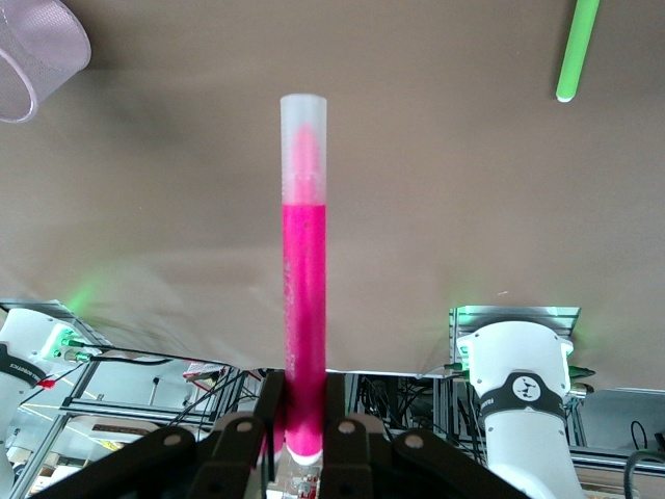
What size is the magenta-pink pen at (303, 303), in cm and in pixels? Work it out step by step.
True size ≈ 12.9 cm
Edge pixels: (303, 95), (303, 465)
Size in the image = 465 - 95 = 370 px
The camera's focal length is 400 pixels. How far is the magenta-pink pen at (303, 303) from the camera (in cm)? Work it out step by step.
Depth = focal length · true size / size in the image = 400 · 12.9 / 370 = 13.9 cm
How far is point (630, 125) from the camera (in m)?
0.383
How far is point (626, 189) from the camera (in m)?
0.438
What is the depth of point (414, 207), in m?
0.505
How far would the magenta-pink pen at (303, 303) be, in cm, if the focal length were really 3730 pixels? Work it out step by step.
Depth = focal length · true size / size in the image = 3730 · 12.9 / 370 = 130.0 cm
